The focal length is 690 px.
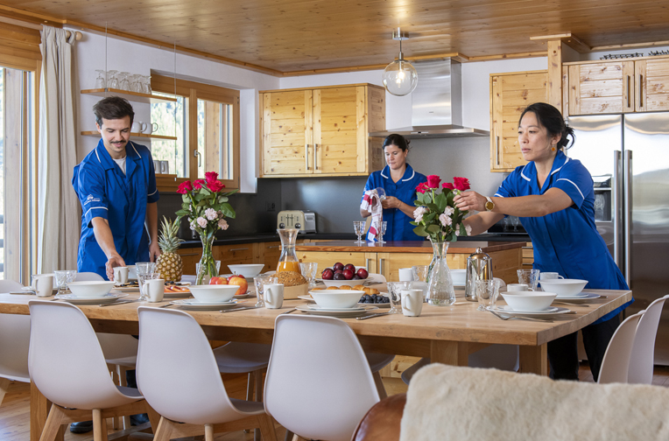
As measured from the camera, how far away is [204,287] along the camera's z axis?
2.26 m

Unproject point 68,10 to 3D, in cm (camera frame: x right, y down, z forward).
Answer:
(-178, -140, 461)

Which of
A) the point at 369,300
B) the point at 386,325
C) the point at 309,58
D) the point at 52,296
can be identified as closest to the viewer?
the point at 386,325

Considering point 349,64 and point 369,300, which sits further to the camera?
point 349,64

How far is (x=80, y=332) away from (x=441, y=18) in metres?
3.65

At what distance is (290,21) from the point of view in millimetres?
5004

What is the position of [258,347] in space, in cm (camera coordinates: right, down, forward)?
(-32, 54, 292)

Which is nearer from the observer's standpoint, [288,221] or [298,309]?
[298,309]

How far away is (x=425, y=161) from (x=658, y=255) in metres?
2.48

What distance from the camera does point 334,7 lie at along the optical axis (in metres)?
4.62

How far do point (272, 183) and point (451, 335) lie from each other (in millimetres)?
5598

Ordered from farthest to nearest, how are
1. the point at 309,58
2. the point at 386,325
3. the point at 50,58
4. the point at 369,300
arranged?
the point at 309,58, the point at 50,58, the point at 369,300, the point at 386,325

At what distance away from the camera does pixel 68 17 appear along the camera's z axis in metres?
4.79

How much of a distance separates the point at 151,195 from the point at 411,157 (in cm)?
347

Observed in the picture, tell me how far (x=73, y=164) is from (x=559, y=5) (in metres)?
3.46

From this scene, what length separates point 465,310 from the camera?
2086mm

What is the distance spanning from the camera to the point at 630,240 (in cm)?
484

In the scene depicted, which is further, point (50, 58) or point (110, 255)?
point (50, 58)

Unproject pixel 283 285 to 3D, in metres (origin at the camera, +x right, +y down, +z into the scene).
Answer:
(-0.16, 0.21, 2.21)

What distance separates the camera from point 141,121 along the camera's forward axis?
5.37 metres

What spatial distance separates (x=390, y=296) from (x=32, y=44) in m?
3.71

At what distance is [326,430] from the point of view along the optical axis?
1849 millimetres

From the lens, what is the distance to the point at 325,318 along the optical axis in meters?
1.77
